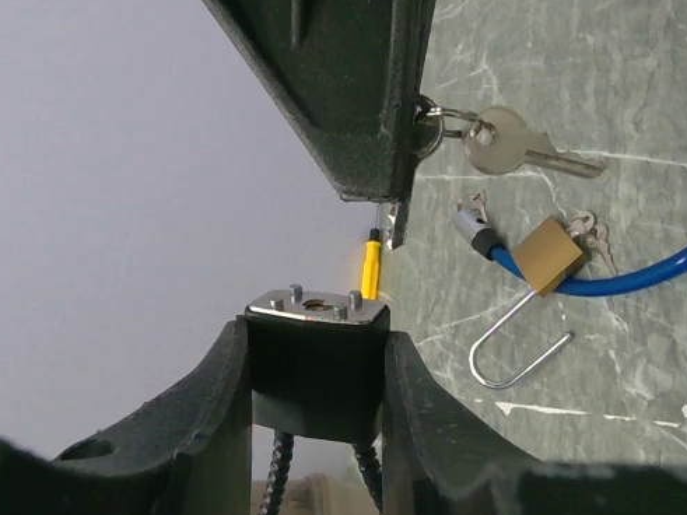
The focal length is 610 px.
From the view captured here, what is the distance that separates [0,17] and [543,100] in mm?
561

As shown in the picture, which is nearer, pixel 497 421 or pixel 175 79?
pixel 497 421

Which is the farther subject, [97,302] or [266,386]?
[97,302]

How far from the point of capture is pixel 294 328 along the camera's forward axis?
13.8 centimetres

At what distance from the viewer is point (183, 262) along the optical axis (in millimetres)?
687

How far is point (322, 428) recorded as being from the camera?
0.471ft

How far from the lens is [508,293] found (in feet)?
1.70

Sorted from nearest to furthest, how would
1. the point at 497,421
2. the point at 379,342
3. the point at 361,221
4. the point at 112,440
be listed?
the point at 112,440 → the point at 379,342 → the point at 497,421 → the point at 361,221

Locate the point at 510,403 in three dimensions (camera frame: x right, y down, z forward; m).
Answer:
(0.135, 0.118, 0.484)

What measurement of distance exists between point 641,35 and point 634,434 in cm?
28.7

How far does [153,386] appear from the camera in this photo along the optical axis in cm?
65.6

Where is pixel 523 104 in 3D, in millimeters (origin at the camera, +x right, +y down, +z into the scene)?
(168, -142, 561)

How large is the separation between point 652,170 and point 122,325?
1.732 feet

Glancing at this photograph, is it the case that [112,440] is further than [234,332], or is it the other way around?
[234,332]

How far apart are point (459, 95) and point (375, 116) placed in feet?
1.93

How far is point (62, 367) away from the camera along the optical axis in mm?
623

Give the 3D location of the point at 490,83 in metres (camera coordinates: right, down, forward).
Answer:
(0.151, -0.179, 0.621)

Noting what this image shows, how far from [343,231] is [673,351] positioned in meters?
0.47

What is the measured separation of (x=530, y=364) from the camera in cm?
46.9

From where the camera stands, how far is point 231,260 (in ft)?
2.33

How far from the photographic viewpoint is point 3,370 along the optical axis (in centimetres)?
60.1

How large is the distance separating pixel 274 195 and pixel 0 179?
0.29 metres

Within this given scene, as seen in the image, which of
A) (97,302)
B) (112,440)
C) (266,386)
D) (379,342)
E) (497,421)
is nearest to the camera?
(112,440)
